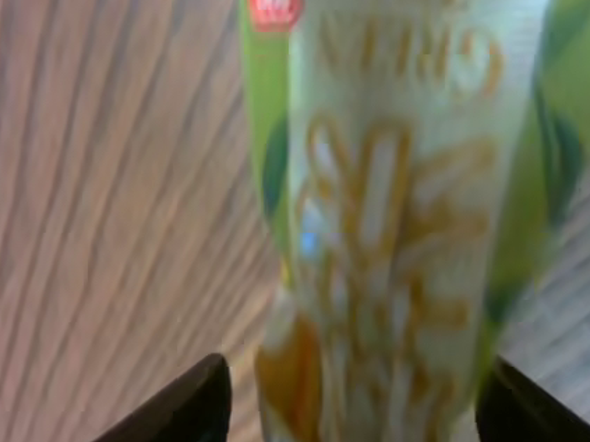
How far away does pixel (43,147) sit from the point where this was shot?
[a] 5 in
[b] 2 in
[c] 1 in

[a]

Give me the depth of pixel (63,293).
[a] 28 in
[b] 13 in
[c] 6 in

[c]

i need the depth for pixel (46,241)
[a] 6 in
[b] 4 in

[a]

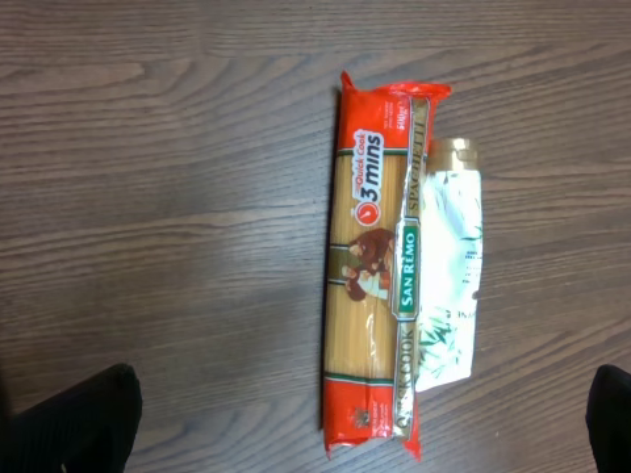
How far away does pixel (55,45) sit from the point where this was shot?
[a] 7 in
[b] 3 in
[c] 13 in

[c]

Give me the depth of pixel (581,122).
[a] 16 in
[b] 7 in

[a]

i need the depth for pixel (352,36)
[a] 26 in
[b] 15 in
[c] 8 in
[d] 46 in

[b]

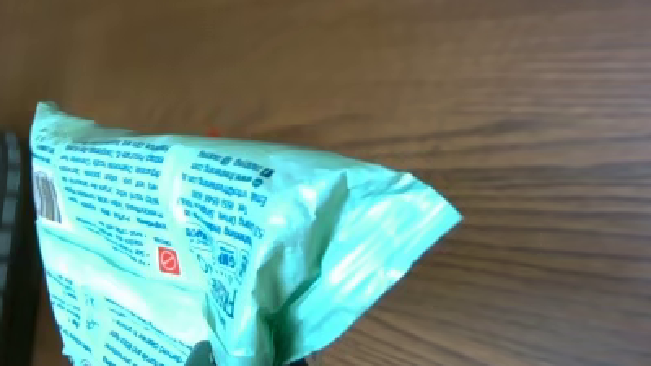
How far away does pixel (174,96) sit from the point where this was shot?
[a] 34 in
[b] 18 in

[b]

Give me the depth of pixel (33,41).
[a] 51 in
[b] 26 in

[b]

i need the depth for pixel (436,321)
[a] 18 in
[b] 12 in
[c] 26 in
[d] 38 in

[b]

